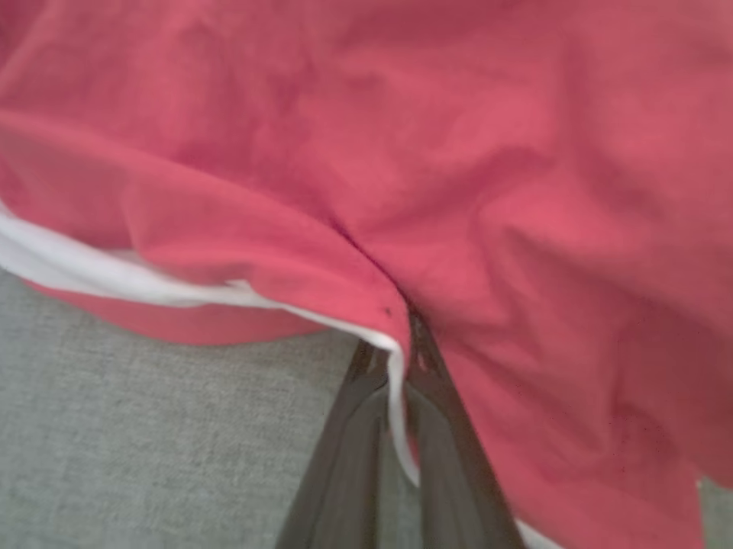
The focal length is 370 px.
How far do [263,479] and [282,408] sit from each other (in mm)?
17

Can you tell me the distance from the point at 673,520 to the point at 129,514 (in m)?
0.133

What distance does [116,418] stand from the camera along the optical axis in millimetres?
98

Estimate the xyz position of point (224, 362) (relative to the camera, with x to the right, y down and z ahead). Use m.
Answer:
(-0.037, 0.023, 0.100)

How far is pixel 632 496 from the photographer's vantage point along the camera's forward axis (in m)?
0.081

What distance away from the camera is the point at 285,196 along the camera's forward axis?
3.83 inches

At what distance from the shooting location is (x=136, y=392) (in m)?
0.099

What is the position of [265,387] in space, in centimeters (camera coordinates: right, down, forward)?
(-2.6, 2.9, 9.7)

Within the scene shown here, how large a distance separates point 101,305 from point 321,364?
0.060 m

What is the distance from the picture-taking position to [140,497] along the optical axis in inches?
3.62

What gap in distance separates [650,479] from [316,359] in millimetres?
88

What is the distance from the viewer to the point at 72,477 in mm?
95

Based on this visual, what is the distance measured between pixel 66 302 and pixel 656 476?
0.528 ft

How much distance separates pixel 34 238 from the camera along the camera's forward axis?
100 millimetres

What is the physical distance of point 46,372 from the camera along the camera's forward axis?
0.103 meters

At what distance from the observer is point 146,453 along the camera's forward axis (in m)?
0.095

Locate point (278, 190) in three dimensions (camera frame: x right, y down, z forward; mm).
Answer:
(-22, -21, 98)

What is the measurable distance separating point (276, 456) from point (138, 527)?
0.123 ft
